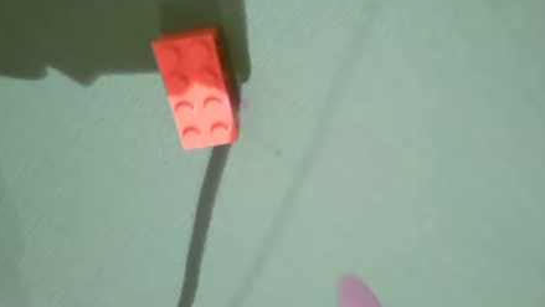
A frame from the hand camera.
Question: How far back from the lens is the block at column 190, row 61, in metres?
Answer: about 0.11 m

